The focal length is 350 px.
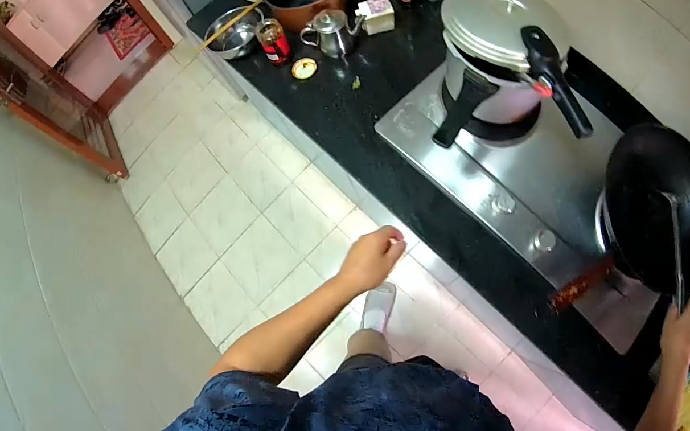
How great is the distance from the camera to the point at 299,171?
1587 millimetres

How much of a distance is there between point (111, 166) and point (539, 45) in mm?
2126

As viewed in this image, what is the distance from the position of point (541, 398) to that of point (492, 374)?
0.23 meters

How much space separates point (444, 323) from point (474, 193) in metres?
0.76

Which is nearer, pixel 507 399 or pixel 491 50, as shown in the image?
pixel 491 50

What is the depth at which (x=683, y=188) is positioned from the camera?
0.48 m

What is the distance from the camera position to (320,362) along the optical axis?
1353 mm

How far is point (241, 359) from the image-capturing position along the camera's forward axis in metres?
0.40

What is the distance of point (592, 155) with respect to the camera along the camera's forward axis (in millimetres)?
580

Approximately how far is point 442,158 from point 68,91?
2336mm

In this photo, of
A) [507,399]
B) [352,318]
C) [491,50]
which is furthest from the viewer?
[352,318]

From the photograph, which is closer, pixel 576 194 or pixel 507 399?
pixel 576 194

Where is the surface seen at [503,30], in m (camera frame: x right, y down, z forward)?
(0.263, -0.307, 0.480)

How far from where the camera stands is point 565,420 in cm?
97.4

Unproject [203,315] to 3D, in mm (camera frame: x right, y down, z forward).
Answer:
(-668, 475, 1504)

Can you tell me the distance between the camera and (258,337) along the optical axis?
1.379 ft

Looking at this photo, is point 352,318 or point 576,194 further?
point 352,318

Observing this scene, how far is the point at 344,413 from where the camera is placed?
25.3 cm

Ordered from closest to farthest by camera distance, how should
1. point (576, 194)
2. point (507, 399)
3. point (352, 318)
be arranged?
point (576, 194) → point (507, 399) → point (352, 318)

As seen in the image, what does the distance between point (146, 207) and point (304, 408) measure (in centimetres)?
182.4

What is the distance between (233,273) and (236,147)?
62.7 centimetres

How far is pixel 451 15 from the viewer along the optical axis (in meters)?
0.52

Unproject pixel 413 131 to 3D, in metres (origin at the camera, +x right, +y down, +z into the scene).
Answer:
(0.145, -0.179, 0.720)
